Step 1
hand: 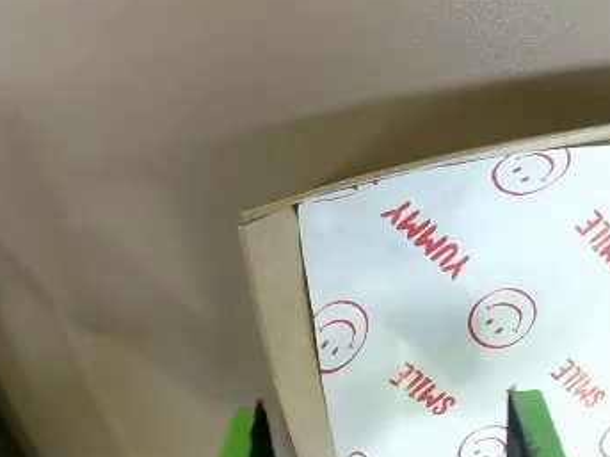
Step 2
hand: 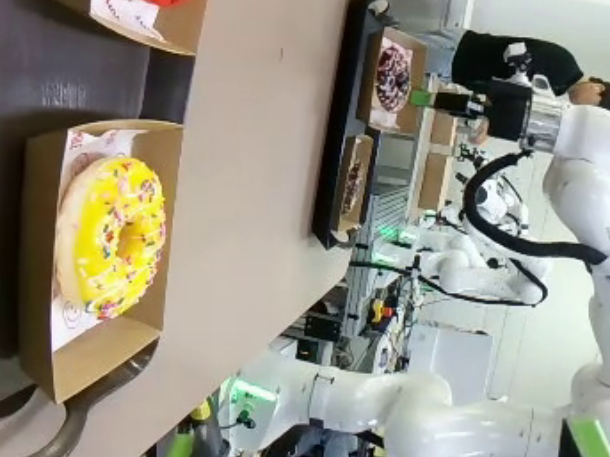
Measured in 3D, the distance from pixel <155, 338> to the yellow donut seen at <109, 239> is 102 mm.
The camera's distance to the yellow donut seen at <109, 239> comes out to 350 mm.
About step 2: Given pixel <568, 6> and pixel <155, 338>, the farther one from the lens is pixel <568, 6>.
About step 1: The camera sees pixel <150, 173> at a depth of 142 mm.
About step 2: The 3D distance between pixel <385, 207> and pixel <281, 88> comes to 1957 mm.
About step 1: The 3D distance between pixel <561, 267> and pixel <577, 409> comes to 48 mm.
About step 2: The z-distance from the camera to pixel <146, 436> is 507 mm.
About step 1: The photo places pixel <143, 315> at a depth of 156 mm.
